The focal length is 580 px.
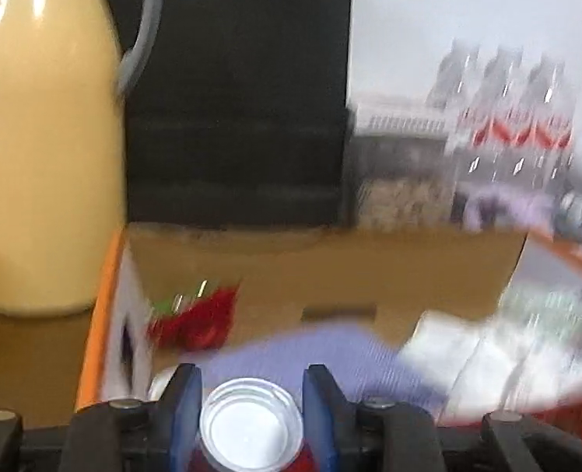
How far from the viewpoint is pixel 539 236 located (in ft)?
1.46

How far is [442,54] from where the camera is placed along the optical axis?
2.191 feet

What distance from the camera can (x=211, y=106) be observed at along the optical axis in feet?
1.78

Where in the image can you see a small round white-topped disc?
(252, 426)

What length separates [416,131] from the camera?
523 mm

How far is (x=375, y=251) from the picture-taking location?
0.43 meters

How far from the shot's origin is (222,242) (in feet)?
1.33

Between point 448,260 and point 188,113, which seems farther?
point 188,113

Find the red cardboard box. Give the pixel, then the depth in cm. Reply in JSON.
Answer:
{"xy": [569, 409], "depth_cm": 22.0}

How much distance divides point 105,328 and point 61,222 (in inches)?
6.67

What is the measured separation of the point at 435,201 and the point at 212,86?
250 mm

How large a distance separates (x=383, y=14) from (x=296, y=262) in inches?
14.63

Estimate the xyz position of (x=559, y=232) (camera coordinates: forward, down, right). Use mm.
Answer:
(717, -4, 359)

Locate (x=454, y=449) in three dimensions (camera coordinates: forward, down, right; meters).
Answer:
(0.097, 0.038, 0.030)

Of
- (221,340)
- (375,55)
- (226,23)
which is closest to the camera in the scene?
(221,340)

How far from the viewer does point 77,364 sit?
0.35 meters

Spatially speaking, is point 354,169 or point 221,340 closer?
point 221,340

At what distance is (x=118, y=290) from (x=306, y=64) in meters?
0.31

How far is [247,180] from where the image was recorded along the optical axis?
1.852 feet
